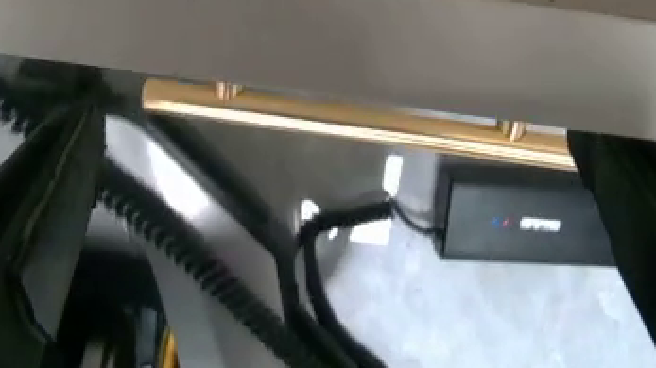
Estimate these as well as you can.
Depth difference? point [571, 199] vs. point [195, 274]. Answer in a sentence. -> The distance from the camera to point [571, 199] exceeds that to point [195, 274] by 27.0 cm.
Point [592, 242] is less than 140 cm from camera, true? -> Yes.
Is it the case that point [528, 278] is closer to the camera than point [214, 221]? -> No.
Depth reading at point [303, 367]? Answer in a sentence. -> The camera is separated from point [303, 367] by 49.8 cm.
what is distance of point [216, 340] to the camera
Answer in a sentence. -> Point [216, 340] sits 48.2 cm from the camera.
Please estimate how far point [216, 340] lies from point [195, 274]. Answer in a sentence. -> The 3D distance between point [216, 340] and point [195, 274] comes to 6.2 cm.
Point [214, 221] to point [303, 367], how far? Answer in a sentence. -> The distance separating point [214, 221] and point [303, 367] is roughly 13.8 cm.
